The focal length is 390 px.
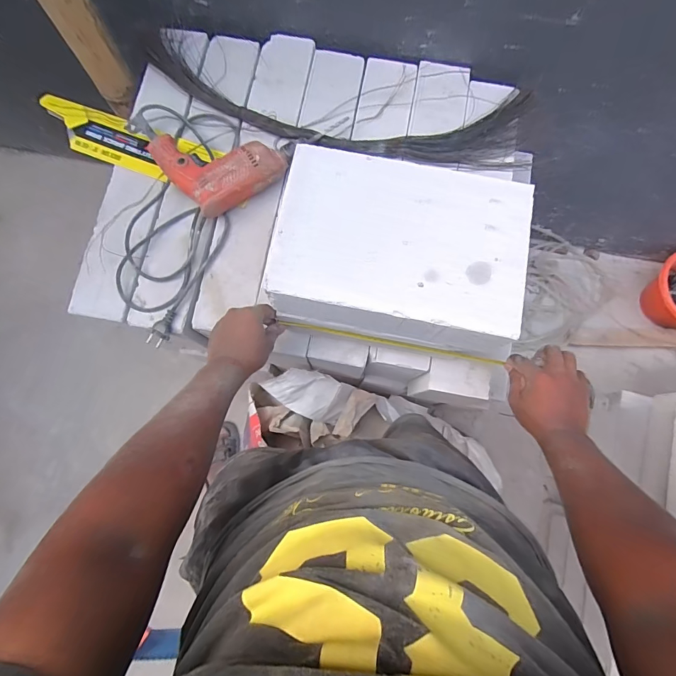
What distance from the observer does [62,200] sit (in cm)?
133.5

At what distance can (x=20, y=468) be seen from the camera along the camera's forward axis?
4.324ft

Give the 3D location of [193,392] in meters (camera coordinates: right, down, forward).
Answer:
(-0.155, 0.058, 0.424)

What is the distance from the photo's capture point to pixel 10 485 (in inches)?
51.44

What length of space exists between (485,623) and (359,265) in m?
0.36

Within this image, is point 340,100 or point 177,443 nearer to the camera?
point 177,443

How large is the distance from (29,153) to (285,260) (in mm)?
1294

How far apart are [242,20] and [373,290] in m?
0.65

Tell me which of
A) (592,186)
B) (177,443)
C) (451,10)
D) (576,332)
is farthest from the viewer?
(576,332)

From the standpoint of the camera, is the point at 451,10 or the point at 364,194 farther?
the point at 451,10

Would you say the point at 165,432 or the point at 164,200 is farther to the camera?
the point at 164,200

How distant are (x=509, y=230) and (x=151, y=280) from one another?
21.80 inches

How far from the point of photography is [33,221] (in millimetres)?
1310

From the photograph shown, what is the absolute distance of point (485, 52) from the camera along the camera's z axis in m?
0.71

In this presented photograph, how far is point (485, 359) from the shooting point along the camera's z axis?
586mm

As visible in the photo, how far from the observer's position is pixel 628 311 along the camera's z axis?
133.8 centimetres

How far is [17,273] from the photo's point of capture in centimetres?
131.3

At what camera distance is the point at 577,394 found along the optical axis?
0.50 m

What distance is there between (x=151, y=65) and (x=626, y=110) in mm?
925

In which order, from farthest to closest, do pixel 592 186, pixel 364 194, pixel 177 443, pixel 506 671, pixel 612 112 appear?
pixel 592 186
pixel 612 112
pixel 364 194
pixel 177 443
pixel 506 671

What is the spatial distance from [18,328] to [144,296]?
1.02m

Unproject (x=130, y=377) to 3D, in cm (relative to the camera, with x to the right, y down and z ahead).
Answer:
(-60.6, 11.5, 115.1)

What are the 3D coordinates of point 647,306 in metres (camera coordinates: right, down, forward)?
(1.020, -0.104, 1.300)
